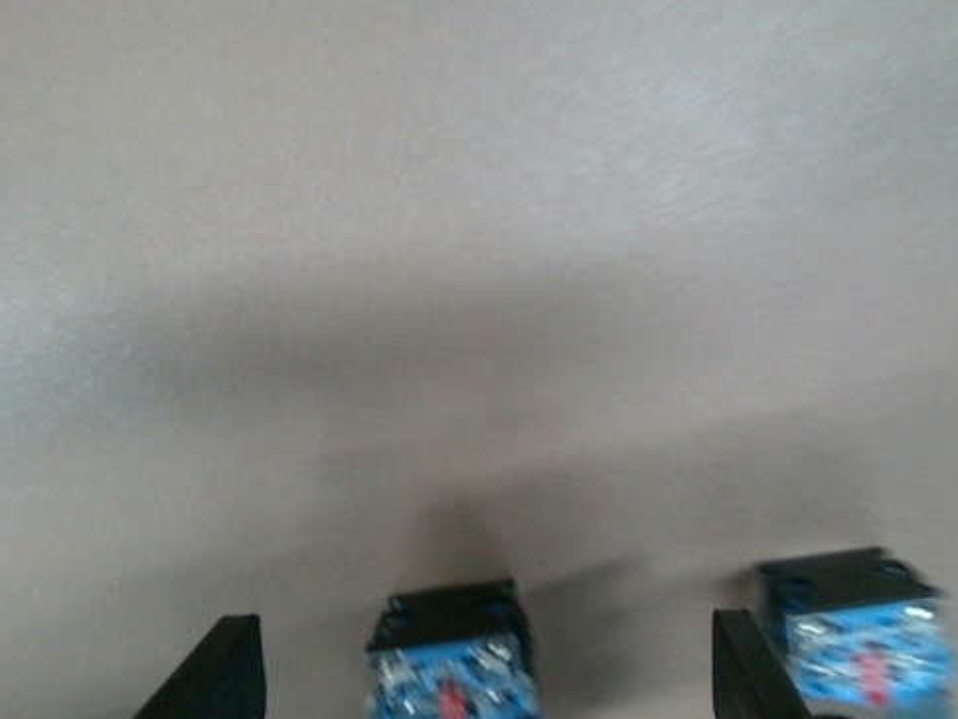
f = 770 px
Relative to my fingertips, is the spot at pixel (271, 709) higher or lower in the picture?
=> lower
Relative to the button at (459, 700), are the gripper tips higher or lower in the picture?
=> higher
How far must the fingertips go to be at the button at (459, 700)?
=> 0.6 inches
